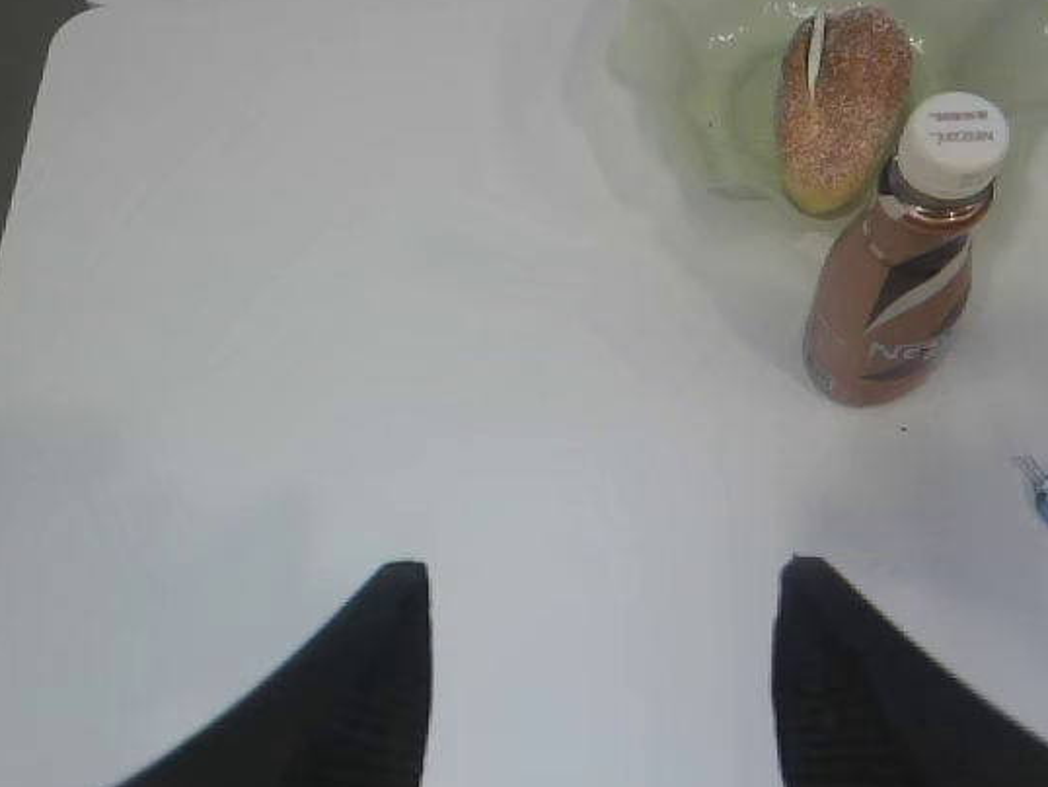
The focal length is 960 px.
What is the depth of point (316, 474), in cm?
44.5
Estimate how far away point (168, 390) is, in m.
0.470
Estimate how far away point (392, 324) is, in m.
0.477
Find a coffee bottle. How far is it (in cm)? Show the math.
Pixel: (897, 279)
Opposite edges: (850, 225), (970, 275)
Size in pixels = √((970 − 850)² + (275 − 225)²) = 130 px
Actual size ≈ 4.8 cm
Distance = focal length × actual size ÷ size in pixels = 960 × 4.8 ÷ 130 = 35.4 cm
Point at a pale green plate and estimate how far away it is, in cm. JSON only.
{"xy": [719, 6], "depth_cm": 52.4}
